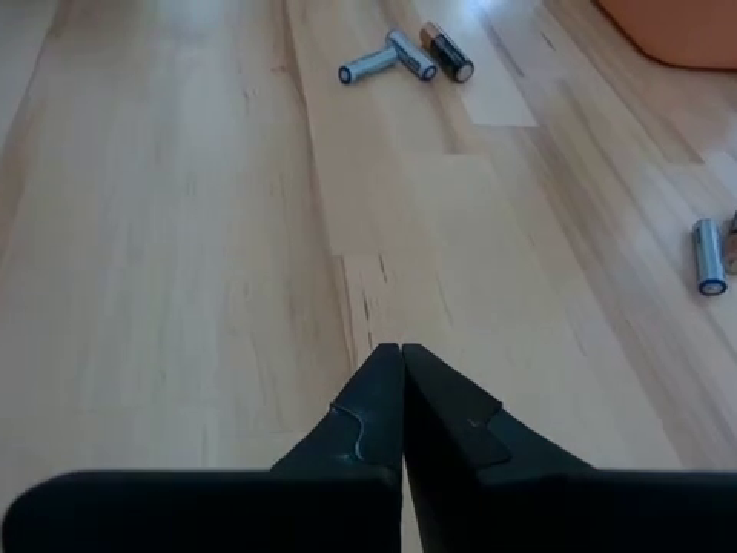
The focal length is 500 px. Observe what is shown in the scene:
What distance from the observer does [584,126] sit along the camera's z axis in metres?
0.30

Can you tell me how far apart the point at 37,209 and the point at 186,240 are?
62mm

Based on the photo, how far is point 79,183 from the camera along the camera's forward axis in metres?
0.21

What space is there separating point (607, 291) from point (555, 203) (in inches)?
2.10

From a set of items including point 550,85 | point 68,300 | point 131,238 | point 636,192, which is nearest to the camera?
point 68,300

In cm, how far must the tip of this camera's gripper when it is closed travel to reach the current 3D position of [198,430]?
8.0

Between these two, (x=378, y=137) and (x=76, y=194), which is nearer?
(x=76, y=194)

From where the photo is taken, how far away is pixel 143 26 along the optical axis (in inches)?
11.31

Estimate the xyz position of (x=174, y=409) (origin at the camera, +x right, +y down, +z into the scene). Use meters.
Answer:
(-0.062, 0.043, 0.157)

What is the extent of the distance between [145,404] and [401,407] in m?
0.11

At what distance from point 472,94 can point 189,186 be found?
0.579 ft

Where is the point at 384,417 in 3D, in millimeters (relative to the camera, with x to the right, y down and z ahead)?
(2, 20, 71)

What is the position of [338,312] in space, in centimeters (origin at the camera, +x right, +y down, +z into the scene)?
(-1.2, 1.4, 19.0)

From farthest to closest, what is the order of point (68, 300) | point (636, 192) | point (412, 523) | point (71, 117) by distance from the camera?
point (636, 192) → point (71, 117) → point (68, 300) → point (412, 523)

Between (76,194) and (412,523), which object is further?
(76,194)

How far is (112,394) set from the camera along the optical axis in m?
0.16

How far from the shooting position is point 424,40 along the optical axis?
32.3 centimetres

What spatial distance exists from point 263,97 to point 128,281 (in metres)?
0.13

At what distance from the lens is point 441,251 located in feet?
0.72

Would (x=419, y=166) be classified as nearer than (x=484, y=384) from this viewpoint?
No

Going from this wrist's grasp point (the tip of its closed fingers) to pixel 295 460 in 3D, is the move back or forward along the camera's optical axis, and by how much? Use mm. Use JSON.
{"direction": "back", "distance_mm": 50}

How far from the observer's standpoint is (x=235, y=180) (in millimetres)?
224

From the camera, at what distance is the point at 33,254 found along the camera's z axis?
7.16 inches

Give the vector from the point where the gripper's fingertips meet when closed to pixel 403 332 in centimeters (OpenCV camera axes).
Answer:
(0.7, 0.2, 8.0)

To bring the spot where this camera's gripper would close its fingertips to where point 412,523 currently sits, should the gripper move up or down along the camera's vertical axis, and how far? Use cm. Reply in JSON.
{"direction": "down", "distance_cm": 5.4}

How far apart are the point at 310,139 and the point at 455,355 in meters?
0.13

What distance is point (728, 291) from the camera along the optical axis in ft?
0.77
